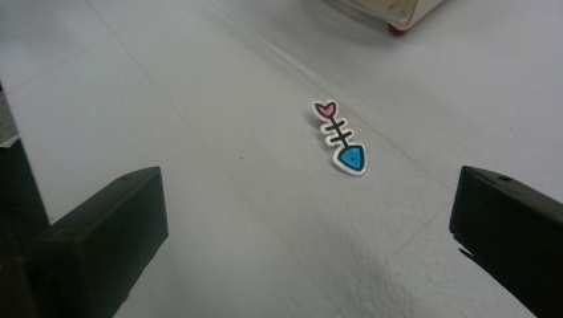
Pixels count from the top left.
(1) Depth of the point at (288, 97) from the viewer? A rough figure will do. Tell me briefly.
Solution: Around 21 centimeters.
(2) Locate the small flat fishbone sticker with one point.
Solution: (339, 138)
